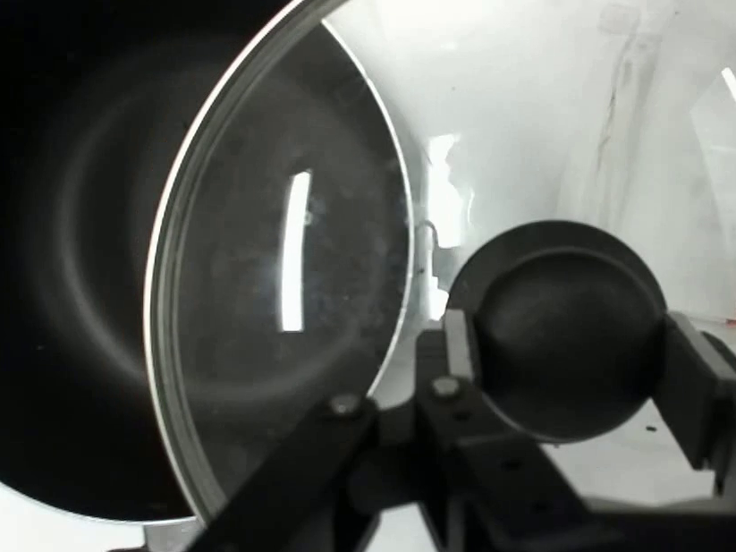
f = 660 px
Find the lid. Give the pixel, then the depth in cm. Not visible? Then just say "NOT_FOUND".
546,116, 32.4 centimeters
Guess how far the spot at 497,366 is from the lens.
15.3 centimeters
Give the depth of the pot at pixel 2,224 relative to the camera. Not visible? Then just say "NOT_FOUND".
37.9 centimeters
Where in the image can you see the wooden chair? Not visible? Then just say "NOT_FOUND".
NOT_FOUND
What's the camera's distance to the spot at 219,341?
24.0 centimeters
